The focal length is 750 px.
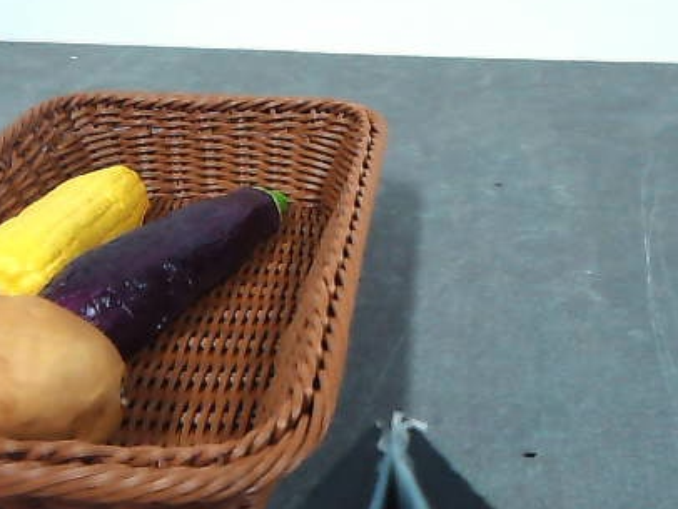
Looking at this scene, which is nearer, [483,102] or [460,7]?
[483,102]

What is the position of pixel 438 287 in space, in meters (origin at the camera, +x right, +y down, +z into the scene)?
(0.051, 0.017, 0.384)

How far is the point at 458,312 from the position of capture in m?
0.365

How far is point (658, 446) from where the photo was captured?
285mm

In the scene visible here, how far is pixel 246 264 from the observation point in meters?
0.382

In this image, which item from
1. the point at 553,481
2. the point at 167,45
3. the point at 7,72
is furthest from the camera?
the point at 167,45

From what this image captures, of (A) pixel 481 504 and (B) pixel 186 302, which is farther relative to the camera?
(B) pixel 186 302

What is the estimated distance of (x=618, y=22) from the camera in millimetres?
688

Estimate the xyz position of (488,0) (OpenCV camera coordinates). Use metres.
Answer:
(0.137, -0.231, 0.693)

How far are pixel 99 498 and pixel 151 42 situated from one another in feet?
2.032

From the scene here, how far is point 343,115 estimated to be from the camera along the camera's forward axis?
418 millimetres

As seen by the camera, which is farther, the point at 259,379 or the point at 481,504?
the point at 259,379

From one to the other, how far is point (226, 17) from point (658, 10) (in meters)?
0.397

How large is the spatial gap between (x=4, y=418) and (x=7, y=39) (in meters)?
0.630

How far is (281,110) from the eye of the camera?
429 millimetres

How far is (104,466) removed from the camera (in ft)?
0.670

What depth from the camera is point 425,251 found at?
416 millimetres

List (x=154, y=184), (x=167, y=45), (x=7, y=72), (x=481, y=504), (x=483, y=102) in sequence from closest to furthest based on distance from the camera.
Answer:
(x=481, y=504)
(x=154, y=184)
(x=483, y=102)
(x=7, y=72)
(x=167, y=45)

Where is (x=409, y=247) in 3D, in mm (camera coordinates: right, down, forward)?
(40, -4, 420)

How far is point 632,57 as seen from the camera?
0.702m

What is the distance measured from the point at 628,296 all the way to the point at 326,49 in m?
0.449

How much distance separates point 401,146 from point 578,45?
0.882 ft

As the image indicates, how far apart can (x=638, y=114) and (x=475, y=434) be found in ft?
1.299
